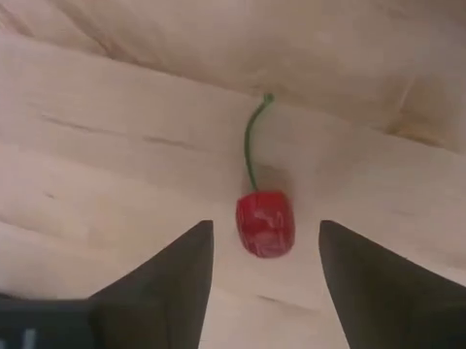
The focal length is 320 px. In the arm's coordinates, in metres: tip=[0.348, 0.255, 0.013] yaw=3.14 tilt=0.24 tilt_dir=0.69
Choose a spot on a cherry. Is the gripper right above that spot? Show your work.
Cherry: at (264, 222)
Going straight down, the gripper lands at: (273, 219)
Gap right in the image ≈ -0.003 m
Gap up in the image ≈ -0.001 m
Image right, in the arm's axes = (cos(yaw), sin(yaw)) = (cos(3.14), sin(3.14)) = (-1.000, 0.002)
Image up, in the arm's axes = (-sin(yaw), cos(yaw)) = (-0.002, -1.000)
Move = gap right × image right + gap up × image up = -0.003 × (-1.000, 0.002) + (-0.001) × (-0.002, -1.000) = (0.003, 0.001) m
New position = tip + move = (0.348, 0.255) + (0.003, 0.001) = (0.351, 0.256) m
Length of the move = √(0.003² + 0.001²) = 0.003 m
Lined up (within 0.02 m)? 0.003 < 0.02, so yes
